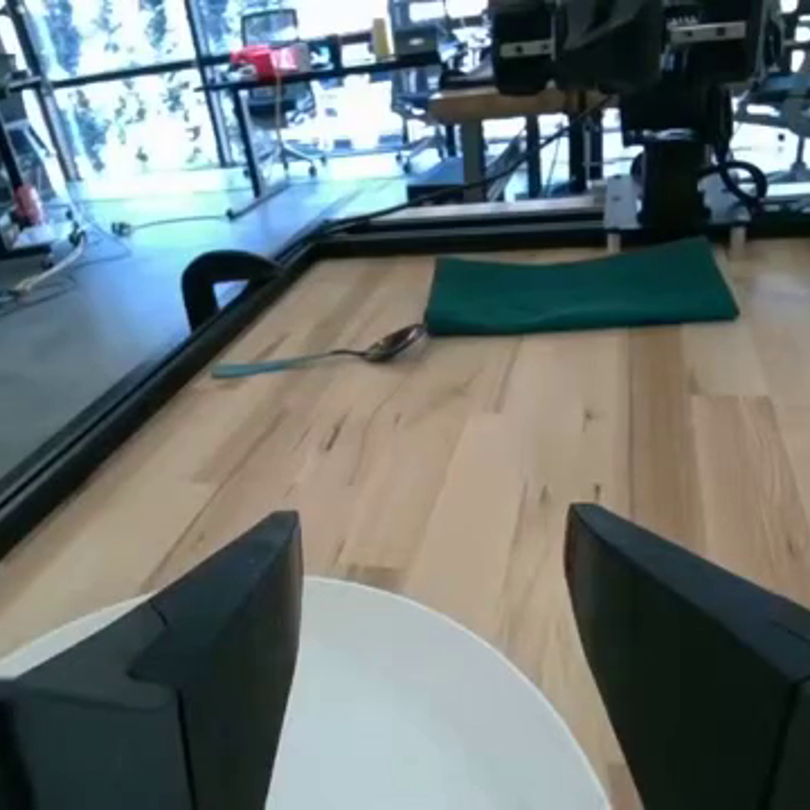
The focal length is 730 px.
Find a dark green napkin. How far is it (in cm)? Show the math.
Pixel: (658, 284)
Edge pixels: (431, 297), (723, 279)
Size in the image = √((723 - 431)² + (297 - 279)²) = 293 px
Real size ≈ 22.7 cm
Depth = focal length × real size / size in the image = 730 × 22.7 / 293 = 56.6 cm
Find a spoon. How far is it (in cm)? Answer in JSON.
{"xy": [403, 338], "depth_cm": 55.2}
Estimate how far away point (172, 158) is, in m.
5.017
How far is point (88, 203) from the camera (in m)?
5.086
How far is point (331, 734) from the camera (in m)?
0.271
